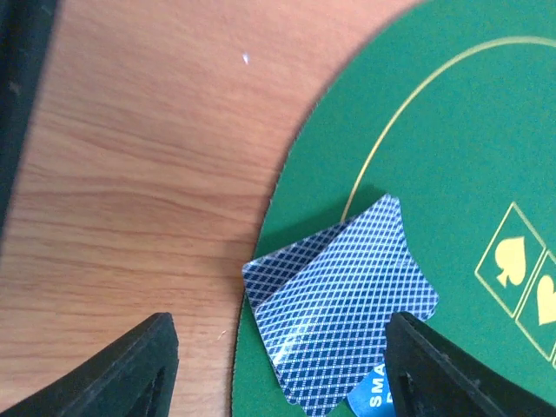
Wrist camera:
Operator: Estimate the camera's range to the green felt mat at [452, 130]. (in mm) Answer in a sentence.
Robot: The camera sees the green felt mat at [452, 130] at a depth of 189 mm.
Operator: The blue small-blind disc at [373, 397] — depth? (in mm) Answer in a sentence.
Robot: The camera sees the blue small-blind disc at [373, 397] at a depth of 153 mm.
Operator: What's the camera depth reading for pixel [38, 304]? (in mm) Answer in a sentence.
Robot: The z-distance from the camera to pixel [38, 304] is 111 mm.
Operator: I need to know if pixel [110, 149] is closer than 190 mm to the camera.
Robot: yes
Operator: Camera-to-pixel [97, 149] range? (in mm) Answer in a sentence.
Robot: The distance between the lens and pixel [97, 149] is 121 mm.
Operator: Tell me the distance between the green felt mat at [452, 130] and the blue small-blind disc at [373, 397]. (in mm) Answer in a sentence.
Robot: The Euclidean distance from the green felt mat at [452, 130] to the blue small-blind disc at [373, 397] measures 145 mm.
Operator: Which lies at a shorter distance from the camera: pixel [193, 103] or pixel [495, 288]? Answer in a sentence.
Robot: Looking at pixel [193, 103] and pixel [495, 288], the camera sits closer to pixel [193, 103].
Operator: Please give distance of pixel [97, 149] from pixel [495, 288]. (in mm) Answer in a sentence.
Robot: Between pixel [97, 149] and pixel [495, 288], the distance is 217 mm.
